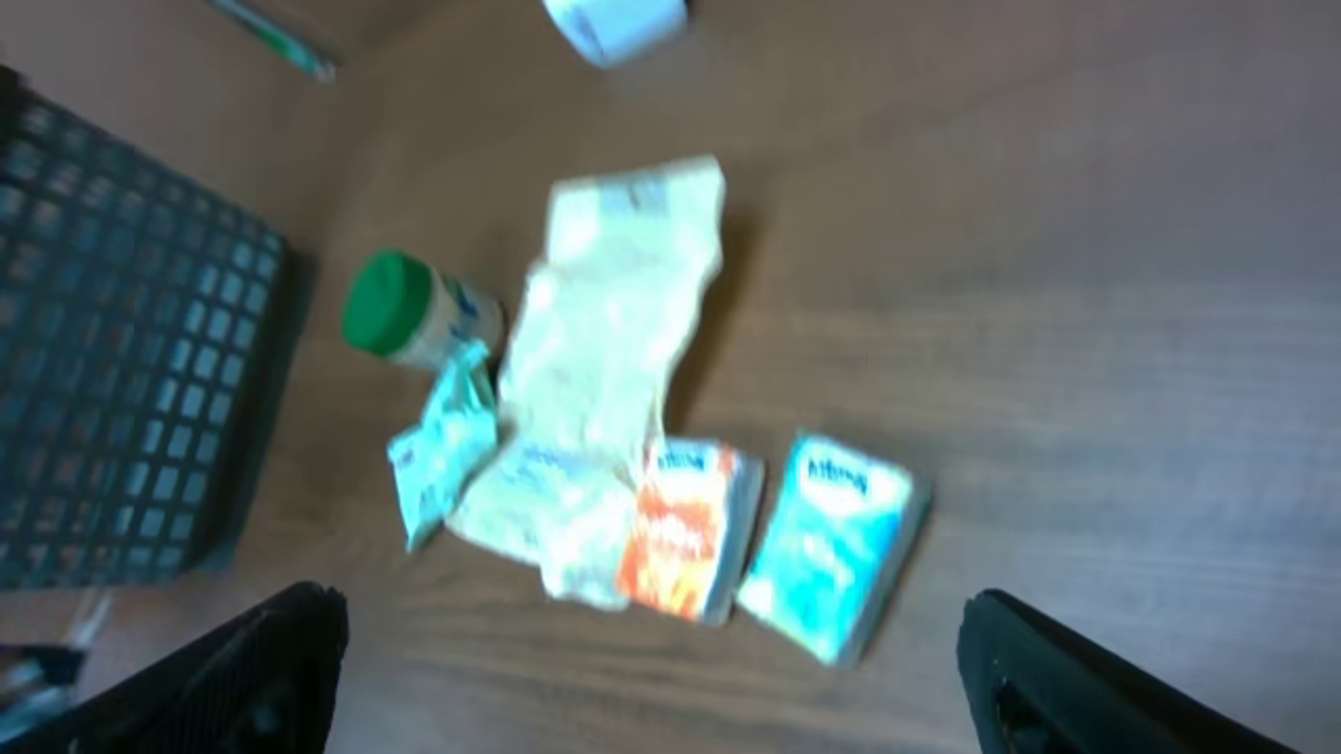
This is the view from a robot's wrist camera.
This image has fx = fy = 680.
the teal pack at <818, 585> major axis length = 3 in.
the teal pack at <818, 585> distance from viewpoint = 10 in.
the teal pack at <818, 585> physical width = 2 in.
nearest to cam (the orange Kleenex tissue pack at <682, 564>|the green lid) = The orange Kleenex tissue pack.
